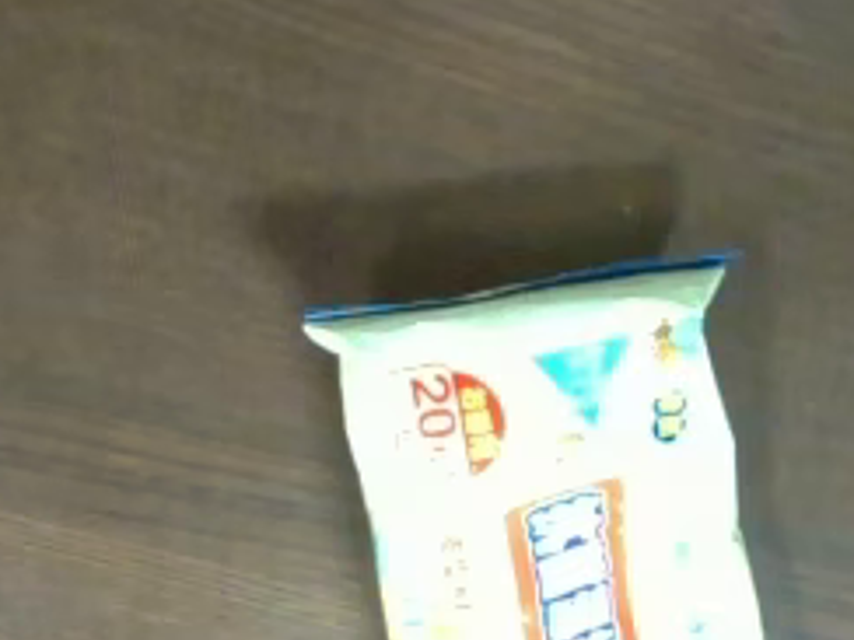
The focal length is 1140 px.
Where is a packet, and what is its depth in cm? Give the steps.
Position in the image: (530, 400)
Endpoints: (386, 608), (744, 559)
Size in pixels = sqrt((744 - 386)^2 + (608 - 559)^2) = 361 px
Actual size: about 11.8 cm
Depth = focal length * actual size / size in pixels = 1140 * 11.8 / 361 = 37.3 cm
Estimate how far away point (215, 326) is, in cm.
37.7
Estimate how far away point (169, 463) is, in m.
0.377
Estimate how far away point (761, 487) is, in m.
0.395
